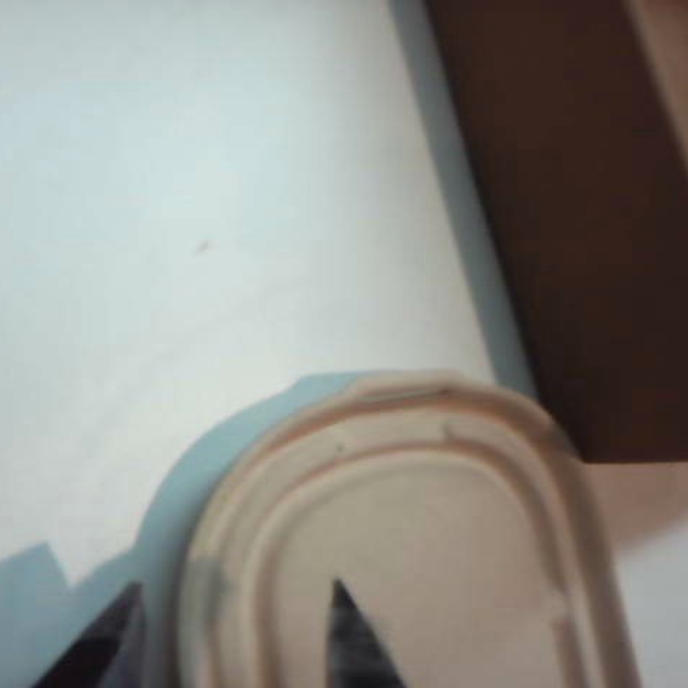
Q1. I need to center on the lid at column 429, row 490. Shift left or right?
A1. Right

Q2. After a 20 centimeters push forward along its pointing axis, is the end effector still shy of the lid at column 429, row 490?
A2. No

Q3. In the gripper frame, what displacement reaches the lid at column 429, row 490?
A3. 4.3 centimeters right, 3.8 centimeters down, 6.8 centimeters forward

